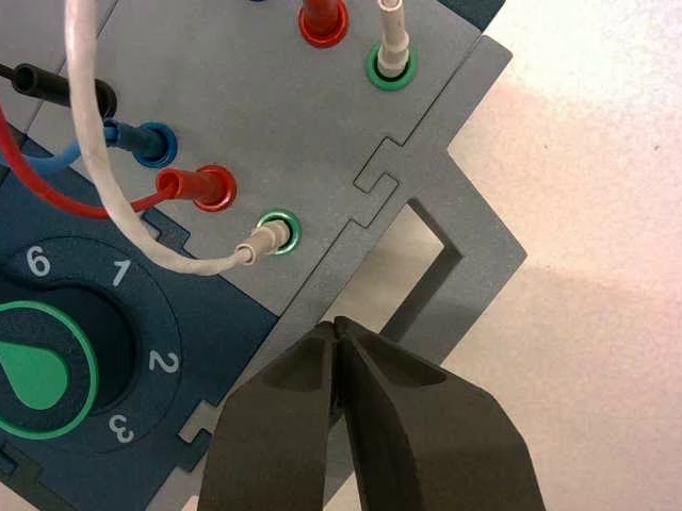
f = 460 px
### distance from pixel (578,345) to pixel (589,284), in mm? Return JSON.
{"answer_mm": 29}

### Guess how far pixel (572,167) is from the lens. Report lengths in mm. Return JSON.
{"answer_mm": 210}

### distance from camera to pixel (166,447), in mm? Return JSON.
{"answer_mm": 145}

